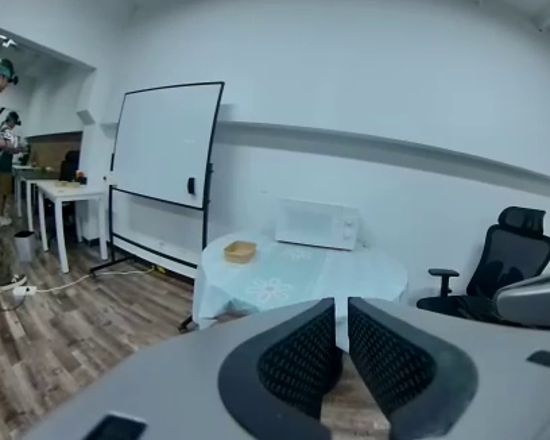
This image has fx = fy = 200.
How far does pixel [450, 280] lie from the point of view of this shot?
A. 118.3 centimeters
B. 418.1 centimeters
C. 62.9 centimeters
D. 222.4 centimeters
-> A. 118.3 centimeters
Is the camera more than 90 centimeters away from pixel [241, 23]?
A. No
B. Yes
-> B. Yes
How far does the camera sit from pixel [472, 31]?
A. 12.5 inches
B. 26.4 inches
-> B. 26.4 inches
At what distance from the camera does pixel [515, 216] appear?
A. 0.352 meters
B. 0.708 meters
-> B. 0.708 meters
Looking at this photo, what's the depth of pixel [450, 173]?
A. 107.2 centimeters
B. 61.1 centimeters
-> A. 107.2 centimeters
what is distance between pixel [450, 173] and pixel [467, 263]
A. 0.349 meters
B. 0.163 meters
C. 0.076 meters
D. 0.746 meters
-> D. 0.746 meters
